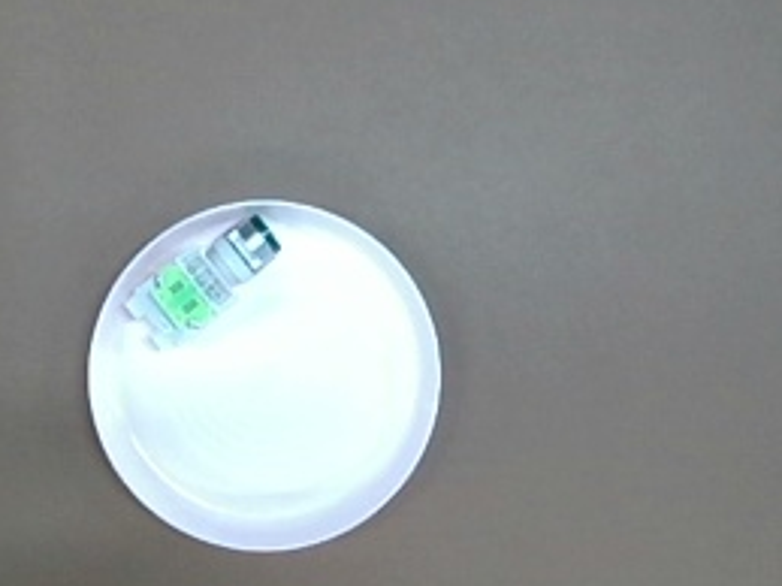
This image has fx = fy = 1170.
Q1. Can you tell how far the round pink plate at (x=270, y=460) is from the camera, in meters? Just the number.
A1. 0.630

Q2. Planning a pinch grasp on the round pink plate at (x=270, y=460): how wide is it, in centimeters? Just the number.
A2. 18.6

